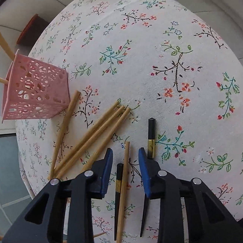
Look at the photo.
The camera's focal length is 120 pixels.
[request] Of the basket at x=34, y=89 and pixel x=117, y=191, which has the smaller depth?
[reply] basket at x=34, y=89
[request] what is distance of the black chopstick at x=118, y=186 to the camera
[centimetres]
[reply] 12.5
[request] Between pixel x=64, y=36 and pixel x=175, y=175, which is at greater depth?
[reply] pixel x=64, y=36
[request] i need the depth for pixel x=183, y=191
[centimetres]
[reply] 5.8
